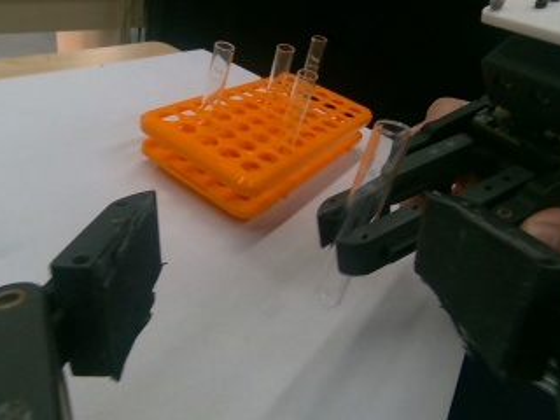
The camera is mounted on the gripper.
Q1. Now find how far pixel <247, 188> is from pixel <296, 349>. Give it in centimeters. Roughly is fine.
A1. 11 cm

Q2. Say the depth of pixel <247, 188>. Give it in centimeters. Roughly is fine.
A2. 27 cm

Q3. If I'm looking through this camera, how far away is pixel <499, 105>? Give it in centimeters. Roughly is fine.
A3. 19 cm

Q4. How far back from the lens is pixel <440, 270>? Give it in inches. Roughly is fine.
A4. 4 in

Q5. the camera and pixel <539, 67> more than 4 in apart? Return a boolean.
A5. true

